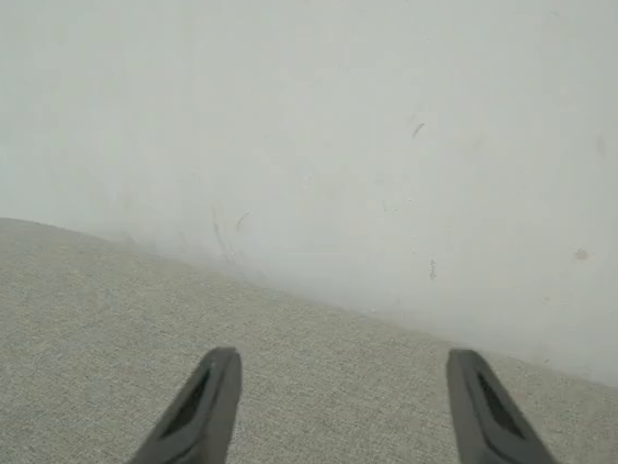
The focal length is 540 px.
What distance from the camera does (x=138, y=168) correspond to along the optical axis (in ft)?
2.175

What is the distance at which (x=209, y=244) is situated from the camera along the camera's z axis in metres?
0.649

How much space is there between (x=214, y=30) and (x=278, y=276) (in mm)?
253

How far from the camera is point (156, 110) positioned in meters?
0.613

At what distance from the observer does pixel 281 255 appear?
59.5cm

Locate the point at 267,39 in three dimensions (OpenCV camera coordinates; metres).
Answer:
(-0.037, -0.170, 0.508)

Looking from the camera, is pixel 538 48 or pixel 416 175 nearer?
pixel 538 48

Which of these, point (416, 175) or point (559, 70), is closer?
point (559, 70)

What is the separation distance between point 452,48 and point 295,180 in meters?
0.195

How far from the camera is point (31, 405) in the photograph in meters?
0.303

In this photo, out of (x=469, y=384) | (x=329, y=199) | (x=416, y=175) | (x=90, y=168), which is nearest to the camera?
(x=469, y=384)

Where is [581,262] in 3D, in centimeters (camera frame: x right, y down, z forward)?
(21.8, 2.4, 42.2)

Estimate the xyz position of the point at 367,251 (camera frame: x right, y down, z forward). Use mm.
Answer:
(56, 19, 532)

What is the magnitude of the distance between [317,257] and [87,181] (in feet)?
1.123

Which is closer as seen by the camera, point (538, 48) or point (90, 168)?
point (538, 48)

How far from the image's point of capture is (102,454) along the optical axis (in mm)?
266

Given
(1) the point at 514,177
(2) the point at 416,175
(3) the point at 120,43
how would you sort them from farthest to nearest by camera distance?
(3) the point at 120,43 → (2) the point at 416,175 → (1) the point at 514,177

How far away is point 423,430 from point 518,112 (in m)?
0.253

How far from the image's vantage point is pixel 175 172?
63.4 cm

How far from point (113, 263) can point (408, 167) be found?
0.910 feet

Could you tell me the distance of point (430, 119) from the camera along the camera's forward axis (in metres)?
0.450

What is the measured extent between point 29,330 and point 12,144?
1.598ft

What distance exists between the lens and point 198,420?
0.283ft
